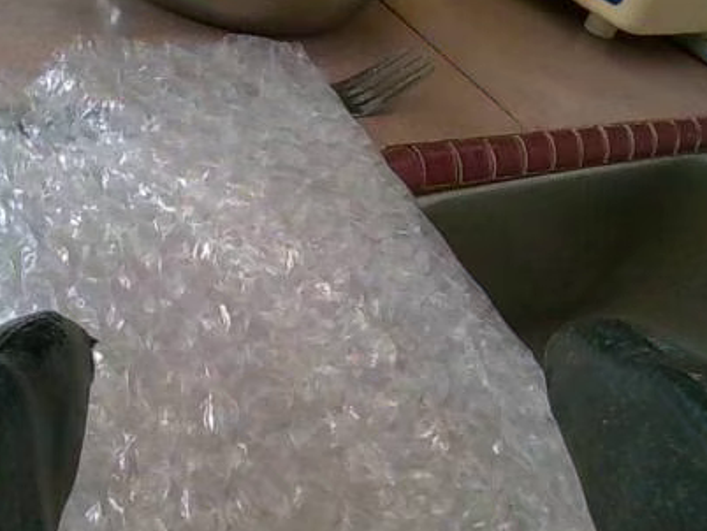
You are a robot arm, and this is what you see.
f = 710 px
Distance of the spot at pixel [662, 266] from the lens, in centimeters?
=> 43.0 cm
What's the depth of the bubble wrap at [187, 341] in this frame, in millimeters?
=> 148 mm
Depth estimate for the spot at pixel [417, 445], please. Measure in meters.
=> 0.142 m
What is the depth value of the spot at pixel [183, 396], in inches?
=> 5.4 in
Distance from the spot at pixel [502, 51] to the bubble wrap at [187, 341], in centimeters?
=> 29.6 cm
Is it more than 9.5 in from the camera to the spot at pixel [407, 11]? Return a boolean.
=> true
